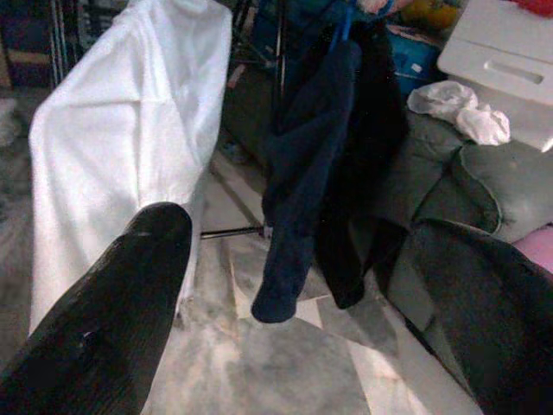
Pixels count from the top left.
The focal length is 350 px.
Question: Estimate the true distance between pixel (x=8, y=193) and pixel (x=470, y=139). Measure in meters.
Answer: 1.318 meters.

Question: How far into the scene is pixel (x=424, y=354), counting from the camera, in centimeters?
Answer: 99.3 centimeters.

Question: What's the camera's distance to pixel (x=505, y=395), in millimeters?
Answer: 66 millimeters.

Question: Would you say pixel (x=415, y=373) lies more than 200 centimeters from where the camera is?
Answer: No.

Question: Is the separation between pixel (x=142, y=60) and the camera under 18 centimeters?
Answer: No.

